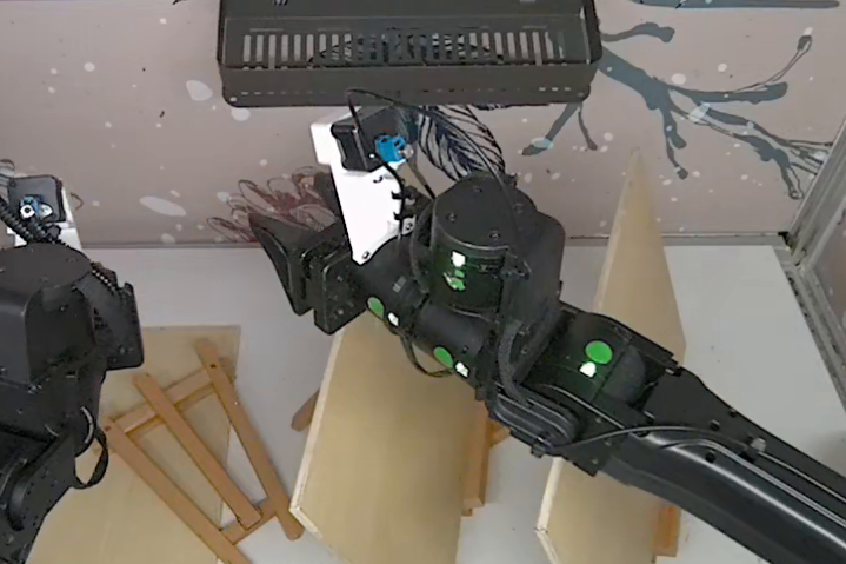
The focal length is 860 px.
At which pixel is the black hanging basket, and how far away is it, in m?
(275, 48), 0.949 m
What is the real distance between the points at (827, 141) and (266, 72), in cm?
75.9
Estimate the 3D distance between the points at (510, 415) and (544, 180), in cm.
77.7
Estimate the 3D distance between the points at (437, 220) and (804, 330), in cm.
88.5
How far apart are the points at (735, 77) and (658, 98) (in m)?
0.095
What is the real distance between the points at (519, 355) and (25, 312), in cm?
27.1
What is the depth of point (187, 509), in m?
0.958
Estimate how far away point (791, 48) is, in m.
1.043
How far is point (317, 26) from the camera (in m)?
0.961
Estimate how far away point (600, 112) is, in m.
1.119
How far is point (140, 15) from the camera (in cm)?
100.8
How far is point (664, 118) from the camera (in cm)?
112.7
